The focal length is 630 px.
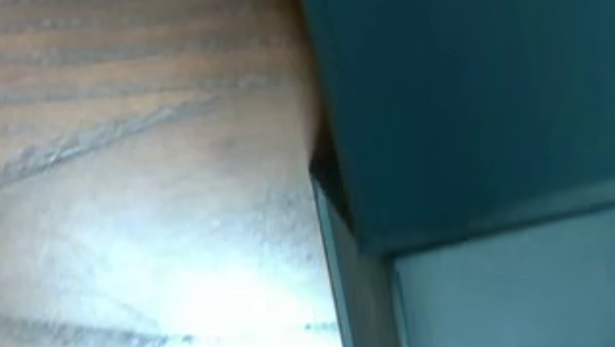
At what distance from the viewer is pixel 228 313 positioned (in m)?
0.192

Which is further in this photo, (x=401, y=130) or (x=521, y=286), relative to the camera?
(x=521, y=286)

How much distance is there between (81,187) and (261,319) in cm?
6.5

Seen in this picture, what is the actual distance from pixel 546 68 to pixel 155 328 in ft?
0.445

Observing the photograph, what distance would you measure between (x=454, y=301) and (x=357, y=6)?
0.117 meters

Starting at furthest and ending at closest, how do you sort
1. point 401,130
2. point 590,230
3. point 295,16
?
point 590,230, point 295,16, point 401,130

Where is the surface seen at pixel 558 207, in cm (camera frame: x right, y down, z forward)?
(4.5, 0.6, 11.0)

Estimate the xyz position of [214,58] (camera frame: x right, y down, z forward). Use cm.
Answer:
(-2.5, -3.2, 17.6)

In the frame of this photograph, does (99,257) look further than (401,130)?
Yes

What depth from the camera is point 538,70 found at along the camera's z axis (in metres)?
0.114

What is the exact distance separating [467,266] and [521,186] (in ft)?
0.302

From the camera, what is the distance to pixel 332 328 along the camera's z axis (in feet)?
0.647

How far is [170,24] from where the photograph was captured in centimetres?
17.3

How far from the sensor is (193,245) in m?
0.187

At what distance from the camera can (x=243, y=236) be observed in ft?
0.615

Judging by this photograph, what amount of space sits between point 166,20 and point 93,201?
0.055 metres

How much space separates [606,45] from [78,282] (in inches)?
5.99

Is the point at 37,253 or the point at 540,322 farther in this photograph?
the point at 540,322

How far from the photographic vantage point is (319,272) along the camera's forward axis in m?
0.193

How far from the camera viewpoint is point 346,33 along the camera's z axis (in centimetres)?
11.4

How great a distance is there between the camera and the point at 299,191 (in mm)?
186

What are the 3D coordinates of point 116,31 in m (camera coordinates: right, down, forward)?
(-0.051, -0.038, 0.172)

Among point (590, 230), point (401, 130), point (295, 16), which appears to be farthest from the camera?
point (590, 230)
